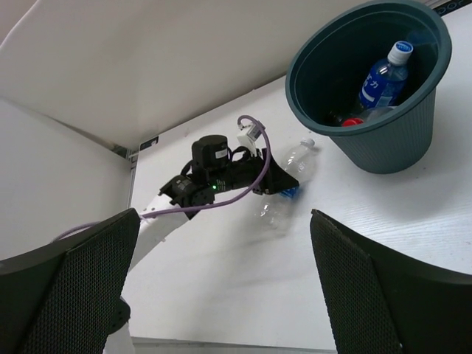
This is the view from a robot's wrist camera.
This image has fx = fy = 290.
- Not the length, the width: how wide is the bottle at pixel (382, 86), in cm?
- 6.1 cm.
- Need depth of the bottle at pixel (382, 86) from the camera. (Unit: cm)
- 49.4 cm.
